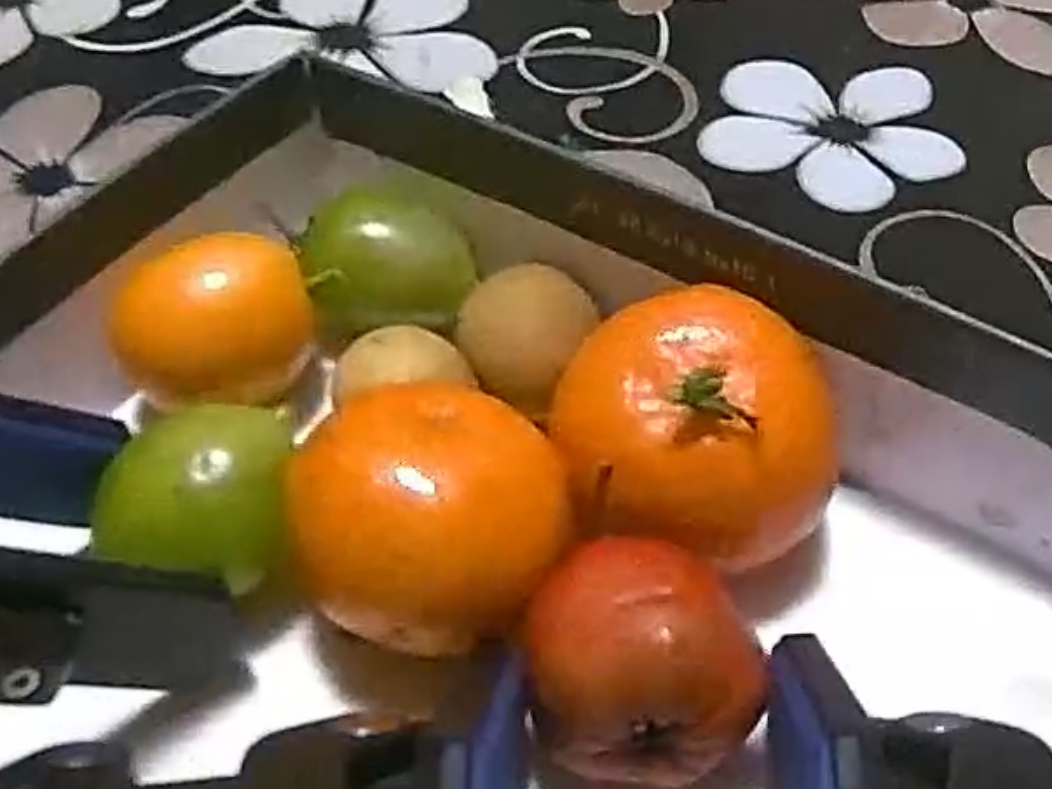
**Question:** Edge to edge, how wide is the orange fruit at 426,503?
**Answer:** Approximately 0.037 m.

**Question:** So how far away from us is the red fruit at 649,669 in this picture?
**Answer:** Approximately 0.149 m.

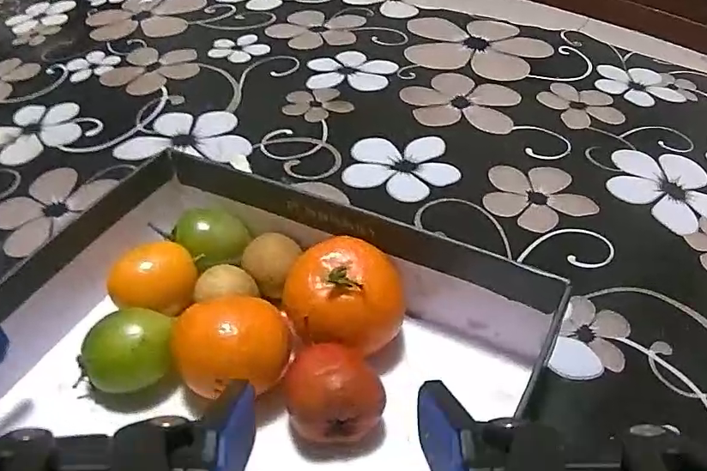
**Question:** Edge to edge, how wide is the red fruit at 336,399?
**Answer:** Approximately 0.031 m.

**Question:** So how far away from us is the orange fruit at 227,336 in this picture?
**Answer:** Approximately 0.193 m.

